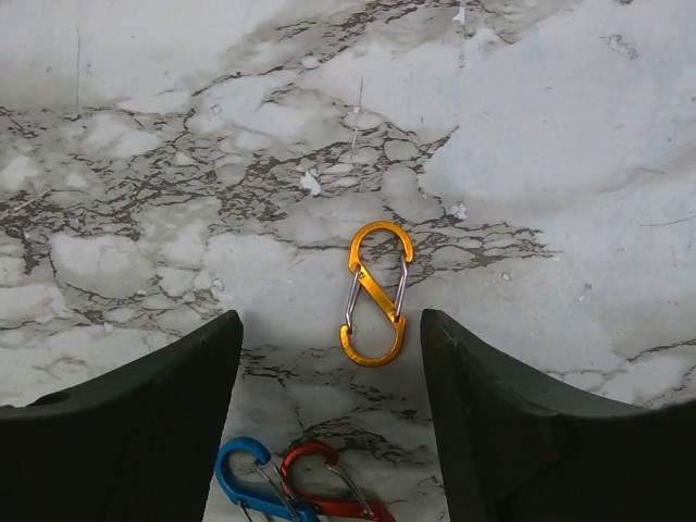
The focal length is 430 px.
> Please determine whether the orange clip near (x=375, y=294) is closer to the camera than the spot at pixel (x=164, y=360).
nope
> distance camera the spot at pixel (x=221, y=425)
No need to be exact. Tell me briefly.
The estimated depth of the spot at pixel (x=221, y=425) from the camera is 12 centimeters.
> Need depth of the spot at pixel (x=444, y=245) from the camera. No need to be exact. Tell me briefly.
In this image, the depth of the spot at pixel (x=444, y=245) is roughly 15 centimeters.
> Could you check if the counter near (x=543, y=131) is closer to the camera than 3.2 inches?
nope
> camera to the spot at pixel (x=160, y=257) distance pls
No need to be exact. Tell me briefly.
From the lens, the spot at pixel (x=160, y=257) is about 16 centimeters away.
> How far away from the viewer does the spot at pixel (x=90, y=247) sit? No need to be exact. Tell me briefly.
From the lens, the spot at pixel (x=90, y=247) is about 16 centimeters away.
